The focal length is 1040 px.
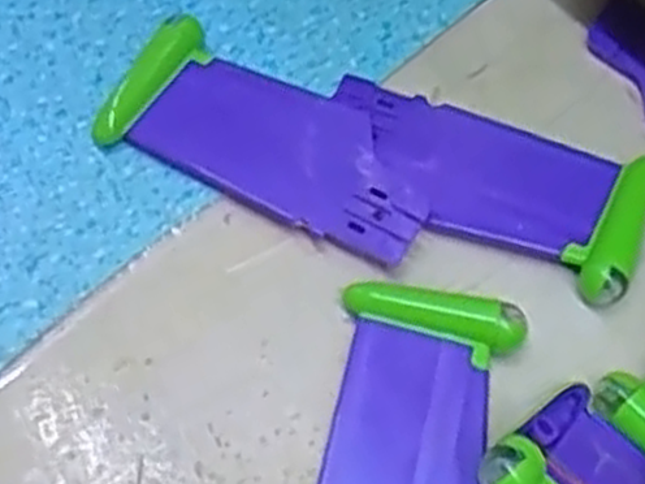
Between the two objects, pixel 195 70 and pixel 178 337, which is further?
pixel 195 70

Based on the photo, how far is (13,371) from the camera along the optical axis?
0.254 meters

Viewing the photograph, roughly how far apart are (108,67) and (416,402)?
0.128m

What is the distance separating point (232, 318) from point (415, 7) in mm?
111

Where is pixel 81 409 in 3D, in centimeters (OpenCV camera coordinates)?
(-5.6, 3.9, 24.9)

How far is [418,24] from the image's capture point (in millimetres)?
305

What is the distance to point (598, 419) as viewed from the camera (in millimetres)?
244

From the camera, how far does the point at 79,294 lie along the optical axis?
0.868 ft

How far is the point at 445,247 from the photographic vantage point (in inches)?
10.56

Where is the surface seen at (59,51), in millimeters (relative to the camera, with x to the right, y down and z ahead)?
(-74, -54, 298)

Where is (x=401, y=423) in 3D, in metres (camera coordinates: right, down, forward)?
(0.018, 0.042, 0.244)

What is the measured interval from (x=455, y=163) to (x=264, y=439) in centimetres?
8.8

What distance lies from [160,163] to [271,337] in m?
0.058

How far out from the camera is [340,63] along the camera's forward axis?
11.72 inches

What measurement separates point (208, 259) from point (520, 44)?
0.112m

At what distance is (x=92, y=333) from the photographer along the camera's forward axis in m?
0.259

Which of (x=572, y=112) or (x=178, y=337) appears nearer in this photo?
(x=178, y=337)

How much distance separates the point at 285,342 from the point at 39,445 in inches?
2.41

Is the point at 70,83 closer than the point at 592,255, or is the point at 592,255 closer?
the point at 592,255

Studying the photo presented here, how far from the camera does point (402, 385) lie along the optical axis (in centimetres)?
24.8

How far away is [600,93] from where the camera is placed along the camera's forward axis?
295mm
